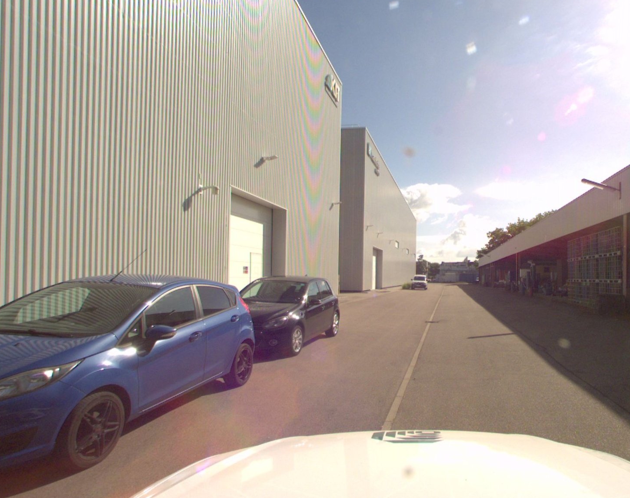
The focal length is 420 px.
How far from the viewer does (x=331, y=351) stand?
8.68 meters

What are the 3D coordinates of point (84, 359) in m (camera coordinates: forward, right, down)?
(3.66, -1.72, 0.86)

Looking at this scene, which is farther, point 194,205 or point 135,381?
point 194,205

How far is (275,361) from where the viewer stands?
7701mm

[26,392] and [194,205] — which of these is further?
[194,205]

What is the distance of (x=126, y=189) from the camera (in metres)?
10.9

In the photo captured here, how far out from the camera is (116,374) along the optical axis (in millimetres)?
3829

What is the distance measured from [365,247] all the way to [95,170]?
95.1ft

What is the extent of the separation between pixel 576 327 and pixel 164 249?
11.5 m

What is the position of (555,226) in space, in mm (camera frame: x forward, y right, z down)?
(24852, 15549, -1497)

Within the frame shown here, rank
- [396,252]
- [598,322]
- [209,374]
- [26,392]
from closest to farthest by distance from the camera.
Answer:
[26,392]
[209,374]
[598,322]
[396,252]

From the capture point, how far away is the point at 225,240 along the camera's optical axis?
1498cm

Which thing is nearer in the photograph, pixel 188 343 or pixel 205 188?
pixel 188 343

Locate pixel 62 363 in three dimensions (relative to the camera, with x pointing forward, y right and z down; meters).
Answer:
(3.56, -1.82, 0.85)

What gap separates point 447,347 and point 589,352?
9.57 feet

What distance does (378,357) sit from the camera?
26.2ft

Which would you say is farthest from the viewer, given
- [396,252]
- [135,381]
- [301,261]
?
[396,252]

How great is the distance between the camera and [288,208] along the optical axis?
20.4 meters

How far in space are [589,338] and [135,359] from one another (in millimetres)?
9124

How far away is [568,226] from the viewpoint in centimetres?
2189

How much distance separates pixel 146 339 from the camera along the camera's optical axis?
420 cm

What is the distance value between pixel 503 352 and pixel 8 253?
29.5ft

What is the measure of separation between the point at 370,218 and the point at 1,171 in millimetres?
33171
